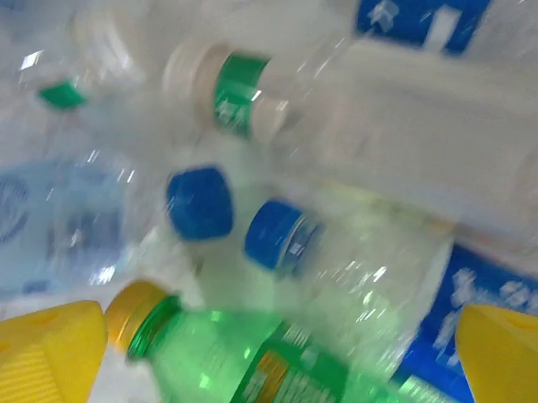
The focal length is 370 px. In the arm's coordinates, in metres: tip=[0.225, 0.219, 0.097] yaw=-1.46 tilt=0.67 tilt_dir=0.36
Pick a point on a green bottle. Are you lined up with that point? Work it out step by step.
Green bottle: pixel (260, 365)
Where the gripper would land, going straight down: (308, 301)
Offset right in the image ≈ -0.013 m
Offset up in the image ≈ -0.020 m
Image right, in the arm's axes = (cos(yaw), sin(yaw)) = (cos(-1.46), sin(-1.46)) = (0.111, -0.994)
Image up, in the arm's axes = (-sin(yaw), cos(yaw)) = (0.994, 0.111)
Move = offset right × image right + offset up × image up = -0.013 × (0.111, -0.994) + (-0.020) × (0.994, 0.111) = (-0.021, 0.011) m
Goal = tip + move = (0.225, 0.219) + (-0.021, 0.011) = (0.204, 0.230) m
Distance to move = √((-0.021)² + 0.011²) = 0.024 m
Lined up (within 0.02 m)? 0.024 ≥ 0.02, so no
